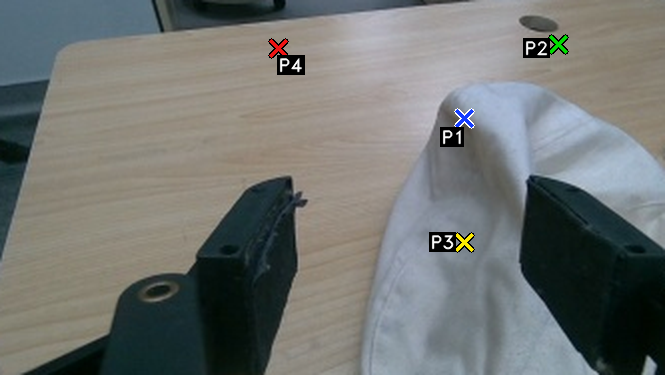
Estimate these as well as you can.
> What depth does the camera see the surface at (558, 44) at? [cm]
about 49.2 centimeters
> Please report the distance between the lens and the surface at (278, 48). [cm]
about 47.3 centimeters
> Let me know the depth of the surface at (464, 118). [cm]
about 23.7 centimeters
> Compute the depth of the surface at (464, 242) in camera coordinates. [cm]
about 22.9 centimeters
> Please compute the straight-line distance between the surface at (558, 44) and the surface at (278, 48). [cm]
about 32.6 centimeters
